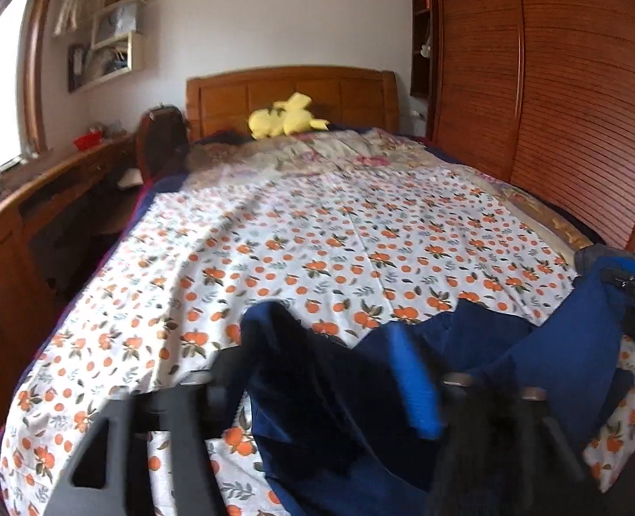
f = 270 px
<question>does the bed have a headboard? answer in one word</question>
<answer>yes</answer>
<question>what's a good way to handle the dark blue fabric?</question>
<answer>pinch an edge and lift gently</answer>
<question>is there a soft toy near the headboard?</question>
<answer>yes, there's a yellow one lying by the headboard.</answer>
<question>Depth comparison between the yellow plush toy seen at [284, 118] and the orange-print sheet seen at [329, 234]: which is farther?</question>
<answer>The yellow plush toy</answer>
